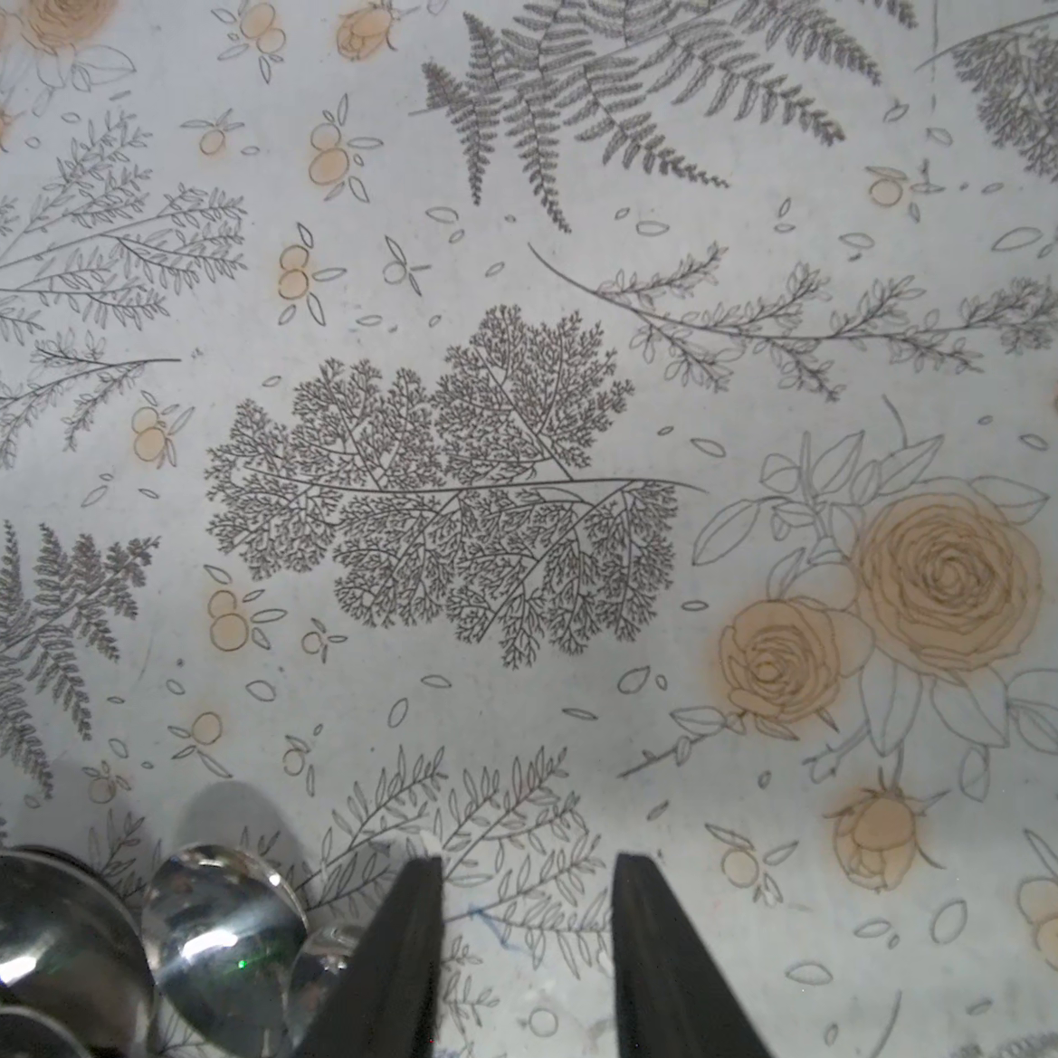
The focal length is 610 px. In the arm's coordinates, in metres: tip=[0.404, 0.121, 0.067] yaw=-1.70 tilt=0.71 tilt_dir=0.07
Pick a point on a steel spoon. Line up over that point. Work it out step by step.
Steel spoon: at (223, 918)
Spot straight below the gripper: (565, 825)
Gap right in the image: about -0.075 m
Gap up in the image: about -0.018 m
Image right, in the arm's axes = (cos(yaw), sin(yaw)) = (cos(-1.70), sin(-1.70)) = (-0.129, -0.992)
Image up, in the arm's axes = (-sin(yaw), cos(yaw)) = (0.992, -0.129)
Move = gap right * image right + gap up * image up = -0.075 * (-0.129, -0.992) + (-0.018) * (0.992, -0.129) = (-0.008, 0.077) m
Goal = tip + move = (0.404, 0.121) + (-0.008, 0.077) = (0.396, 0.198) m
Length of the move = sqrt((-0.008)^2 + 0.077^2) = 0.077 m
Lined up to begin with (within 0.02 m)? 0.077 >= 0.02, so no
